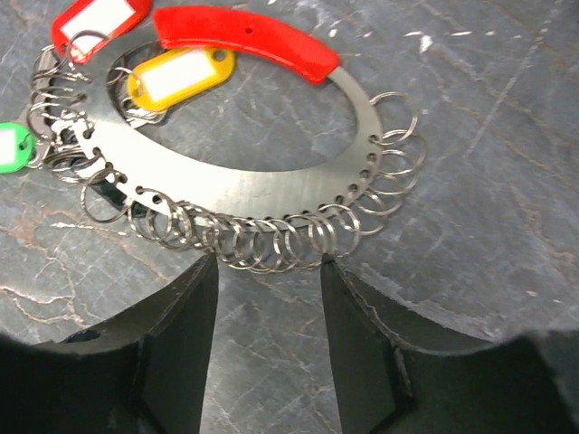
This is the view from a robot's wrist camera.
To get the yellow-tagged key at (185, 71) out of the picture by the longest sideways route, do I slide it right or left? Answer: right
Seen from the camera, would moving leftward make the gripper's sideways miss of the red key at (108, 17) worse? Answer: no
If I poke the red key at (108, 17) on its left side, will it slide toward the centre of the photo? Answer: yes
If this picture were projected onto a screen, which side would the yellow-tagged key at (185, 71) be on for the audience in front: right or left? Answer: left
